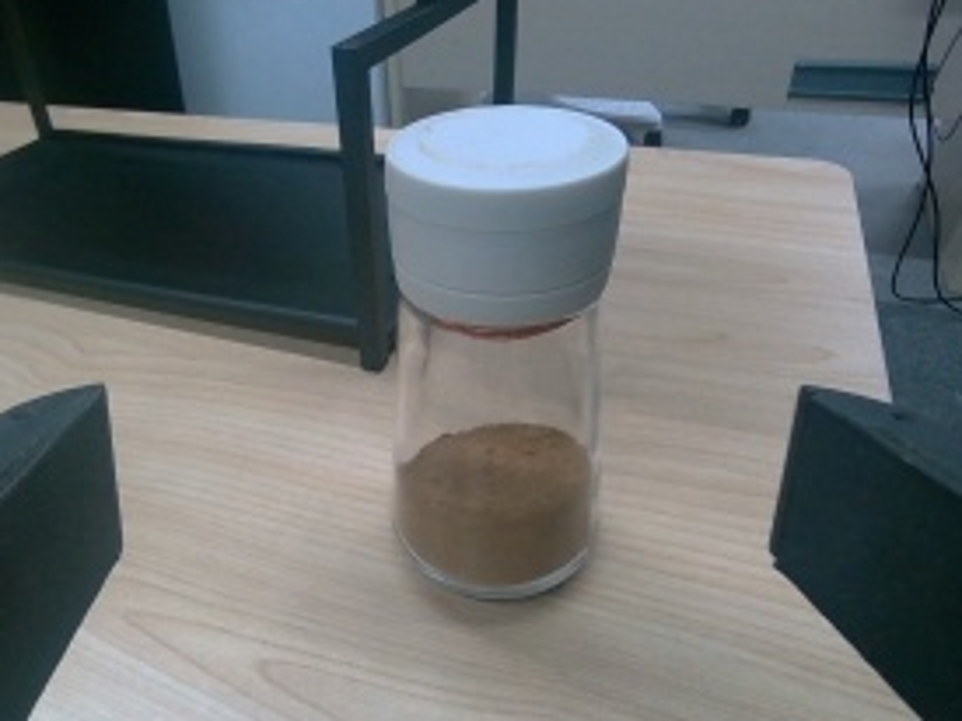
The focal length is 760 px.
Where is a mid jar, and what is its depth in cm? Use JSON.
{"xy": [498, 383], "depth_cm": 20.3}
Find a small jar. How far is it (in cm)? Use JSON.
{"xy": [505, 180], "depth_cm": 17.2}
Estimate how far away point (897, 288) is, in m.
1.56
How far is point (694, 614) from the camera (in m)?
0.24
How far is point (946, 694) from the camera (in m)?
0.07
